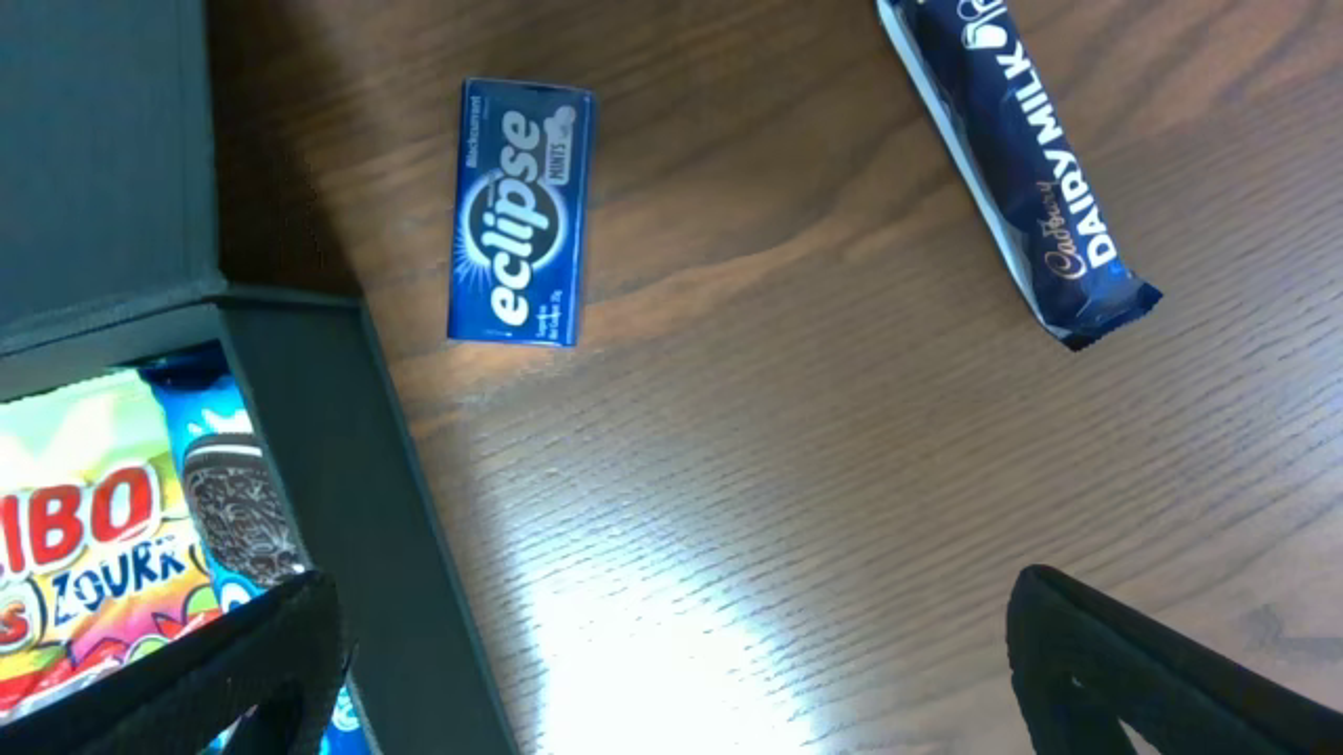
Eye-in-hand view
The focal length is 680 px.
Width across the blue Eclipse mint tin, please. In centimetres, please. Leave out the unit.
3.7
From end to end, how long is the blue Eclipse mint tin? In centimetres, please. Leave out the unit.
7.7
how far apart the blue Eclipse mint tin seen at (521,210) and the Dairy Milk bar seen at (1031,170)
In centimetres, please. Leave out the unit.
15.7
